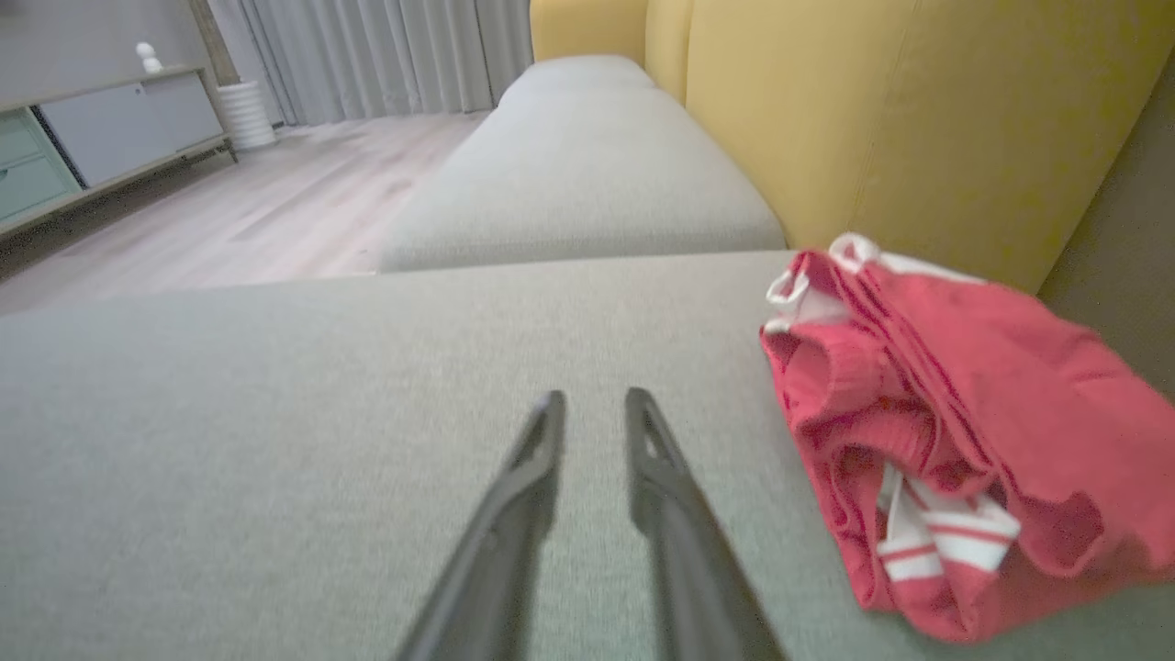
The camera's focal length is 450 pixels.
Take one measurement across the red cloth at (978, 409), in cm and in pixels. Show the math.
Physical size ≈ 14.8 cm
Opposite edges: (936, 277), (1044, 616)
Size in pixels = √((1044 − 936)² + (616 − 277)²) = 356 px
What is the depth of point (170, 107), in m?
2.081
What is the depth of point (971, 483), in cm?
16.0
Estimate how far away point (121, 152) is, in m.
1.855
